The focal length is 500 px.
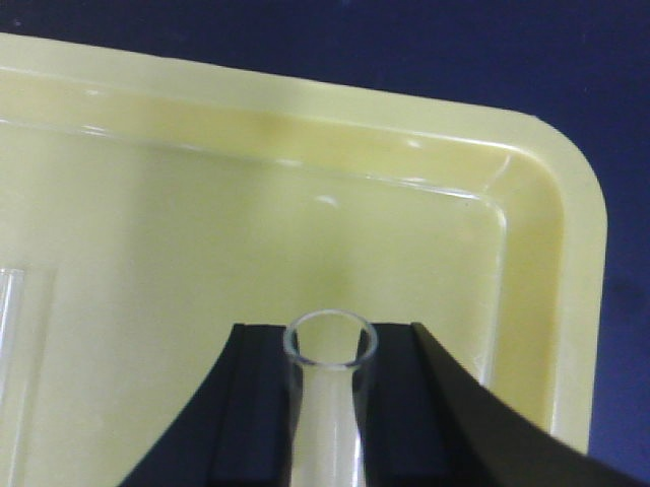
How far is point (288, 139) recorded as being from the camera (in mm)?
187

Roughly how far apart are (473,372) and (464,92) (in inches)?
4.35

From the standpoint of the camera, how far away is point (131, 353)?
0.629 ft

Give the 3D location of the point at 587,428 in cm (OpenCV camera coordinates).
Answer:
(8.2, 6.2, 15.8)

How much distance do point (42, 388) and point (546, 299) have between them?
0.186 metres

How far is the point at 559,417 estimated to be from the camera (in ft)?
0.524

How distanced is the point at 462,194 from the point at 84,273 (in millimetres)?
150

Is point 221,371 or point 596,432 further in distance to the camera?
point 596,432

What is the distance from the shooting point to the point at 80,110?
0.629 ft

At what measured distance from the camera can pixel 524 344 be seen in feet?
0.581

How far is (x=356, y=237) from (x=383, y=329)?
8.8 centimetres

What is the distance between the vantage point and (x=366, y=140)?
7.08 inches

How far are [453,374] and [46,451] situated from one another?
169 mm

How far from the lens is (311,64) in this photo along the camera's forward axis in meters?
0.207

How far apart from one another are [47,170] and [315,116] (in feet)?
0.366

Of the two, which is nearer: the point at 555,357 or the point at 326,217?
the point at 555,357

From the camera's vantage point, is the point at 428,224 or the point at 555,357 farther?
the point at 428,224

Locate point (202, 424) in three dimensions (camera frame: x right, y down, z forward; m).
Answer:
(-0.019, 0.031, 0.080)

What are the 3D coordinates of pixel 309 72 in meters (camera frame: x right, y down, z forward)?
(-0.006, -0.064, 0.206)

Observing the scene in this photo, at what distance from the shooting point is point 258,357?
102mm

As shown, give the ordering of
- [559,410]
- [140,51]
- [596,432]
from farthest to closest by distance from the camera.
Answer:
[140,51] > [596,432] > [559,410]

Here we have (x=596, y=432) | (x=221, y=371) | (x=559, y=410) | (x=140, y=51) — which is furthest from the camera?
(x=140, y=51)

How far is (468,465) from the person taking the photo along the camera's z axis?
71 mm
